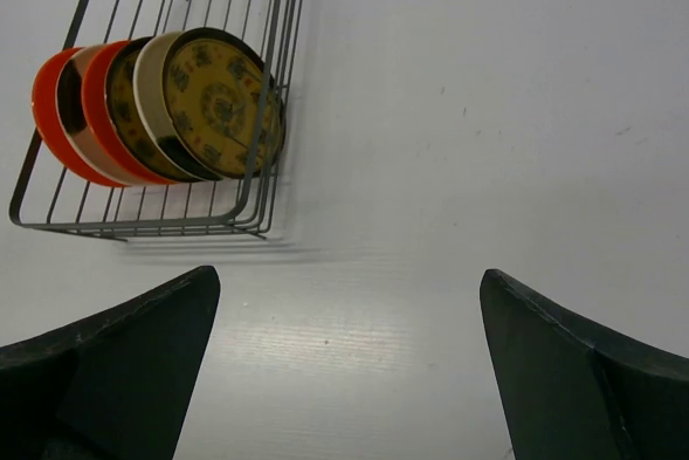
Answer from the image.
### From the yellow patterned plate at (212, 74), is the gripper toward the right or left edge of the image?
right

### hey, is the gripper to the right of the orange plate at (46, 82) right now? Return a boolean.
true

